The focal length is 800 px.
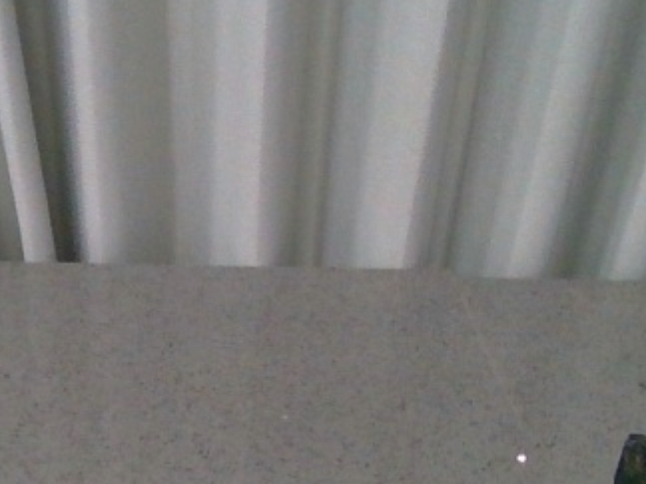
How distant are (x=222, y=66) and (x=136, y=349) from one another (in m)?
0.239

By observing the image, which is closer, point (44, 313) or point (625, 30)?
point (44, 313)

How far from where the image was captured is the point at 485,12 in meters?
0.674

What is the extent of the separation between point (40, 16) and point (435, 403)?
0.426m

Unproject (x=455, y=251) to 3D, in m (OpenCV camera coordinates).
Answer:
(0.125, 0.010, 0.789)

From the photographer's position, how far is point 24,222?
67.4cm

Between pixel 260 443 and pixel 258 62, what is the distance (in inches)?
11.76

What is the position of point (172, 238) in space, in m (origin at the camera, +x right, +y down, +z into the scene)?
(-0.145, -0.004, 0.752)

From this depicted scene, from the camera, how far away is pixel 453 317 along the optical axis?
67.1cm

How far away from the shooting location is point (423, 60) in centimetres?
64.6

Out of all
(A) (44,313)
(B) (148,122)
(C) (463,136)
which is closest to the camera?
(A) (44,313)

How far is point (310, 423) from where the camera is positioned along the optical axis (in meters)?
0.533

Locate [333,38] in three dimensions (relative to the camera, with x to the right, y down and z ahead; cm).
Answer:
(0.7, -16.8, 67.1)

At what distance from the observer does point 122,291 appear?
662 mm

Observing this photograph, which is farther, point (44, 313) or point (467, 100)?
point (467, 100)

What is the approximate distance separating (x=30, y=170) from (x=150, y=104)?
0.116 m

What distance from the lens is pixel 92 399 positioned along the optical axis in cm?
53.2

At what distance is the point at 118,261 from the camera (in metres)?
0.725

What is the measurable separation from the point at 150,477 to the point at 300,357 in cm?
16.3

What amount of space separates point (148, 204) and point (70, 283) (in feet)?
0.348

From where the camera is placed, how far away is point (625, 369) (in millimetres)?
623

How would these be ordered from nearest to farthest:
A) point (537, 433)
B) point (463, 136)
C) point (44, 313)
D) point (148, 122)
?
point (537, 433)
point (44, 313)
point (148, 122)
point (463, 136)

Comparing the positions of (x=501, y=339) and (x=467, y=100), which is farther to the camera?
(x=467, y=100)
